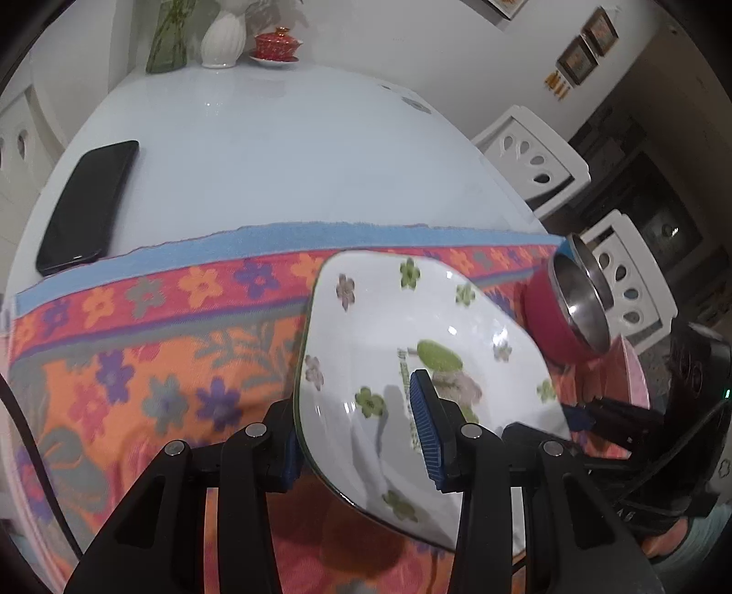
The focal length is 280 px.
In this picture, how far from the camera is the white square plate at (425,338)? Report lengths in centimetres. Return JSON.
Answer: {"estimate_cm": 17.2}
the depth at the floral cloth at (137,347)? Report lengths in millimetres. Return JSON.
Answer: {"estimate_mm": 117}
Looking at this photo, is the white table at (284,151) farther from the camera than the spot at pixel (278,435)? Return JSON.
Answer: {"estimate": true}
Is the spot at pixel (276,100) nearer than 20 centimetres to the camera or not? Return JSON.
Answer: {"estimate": false}
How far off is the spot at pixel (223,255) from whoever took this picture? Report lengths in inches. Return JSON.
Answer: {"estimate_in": 6.6}
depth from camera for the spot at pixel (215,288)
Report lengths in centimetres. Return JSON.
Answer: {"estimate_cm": 15.4}
